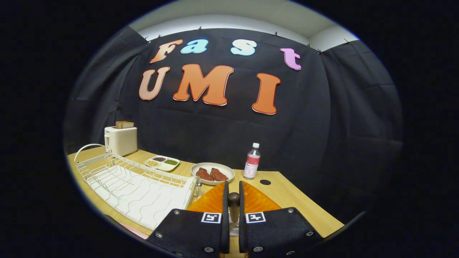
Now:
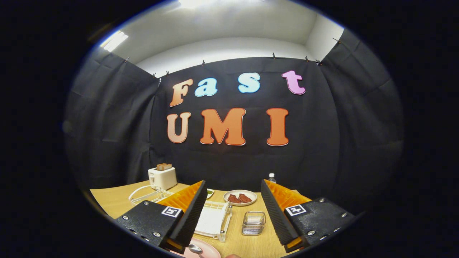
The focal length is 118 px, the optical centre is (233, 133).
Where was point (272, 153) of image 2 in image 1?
[256, 122]
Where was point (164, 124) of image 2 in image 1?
[138, 81]
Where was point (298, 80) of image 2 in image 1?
[296, 58]
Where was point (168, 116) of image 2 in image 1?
[145, 72]
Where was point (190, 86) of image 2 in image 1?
[178, 45]
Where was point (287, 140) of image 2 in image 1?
[275, 110]
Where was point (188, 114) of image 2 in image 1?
[167, 68]
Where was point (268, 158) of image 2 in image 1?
[251, 126]
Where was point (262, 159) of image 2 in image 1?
[244, 127]
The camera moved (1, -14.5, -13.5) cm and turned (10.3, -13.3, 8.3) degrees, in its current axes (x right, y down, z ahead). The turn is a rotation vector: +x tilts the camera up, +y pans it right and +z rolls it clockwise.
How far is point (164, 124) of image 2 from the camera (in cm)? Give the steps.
Match in image 1: (138, 81)
Lens distortion: too large to triangulate
Depth ≈ 99.2 cm
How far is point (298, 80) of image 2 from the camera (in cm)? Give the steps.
Match in image 1: (296, 58)
Lens distortion: too large to triangulate
Depth ≈ 77.5 cm
